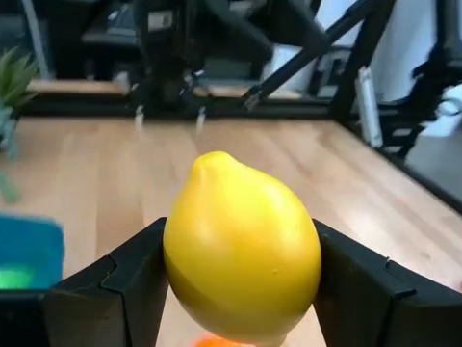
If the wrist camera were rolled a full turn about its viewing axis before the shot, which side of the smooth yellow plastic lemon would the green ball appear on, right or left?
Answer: left
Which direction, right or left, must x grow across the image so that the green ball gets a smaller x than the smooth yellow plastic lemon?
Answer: right
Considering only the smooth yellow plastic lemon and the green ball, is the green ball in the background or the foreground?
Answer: the background
